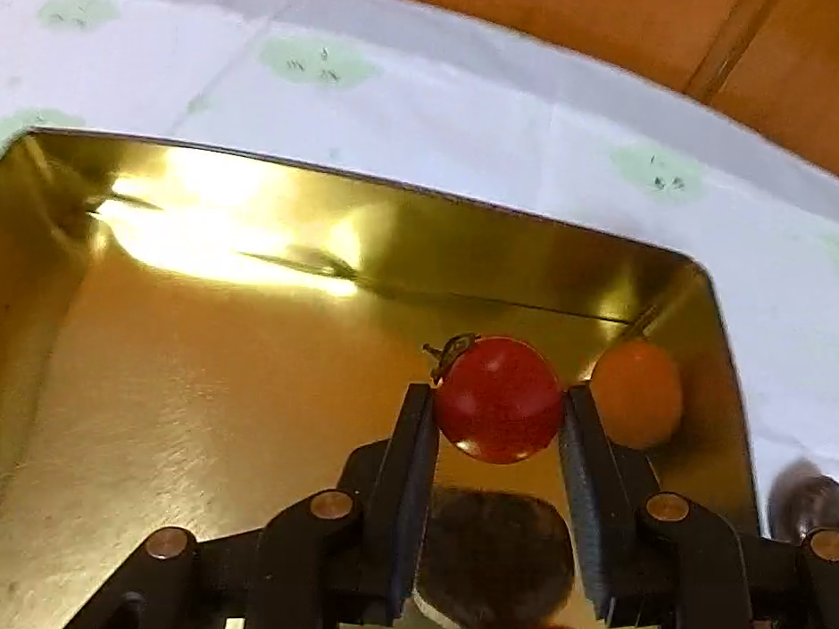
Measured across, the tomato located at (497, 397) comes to 2.6 centimeters.
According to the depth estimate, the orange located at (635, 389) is 18.4 centimeters from the camera.
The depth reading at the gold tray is 16.8 centimeters.
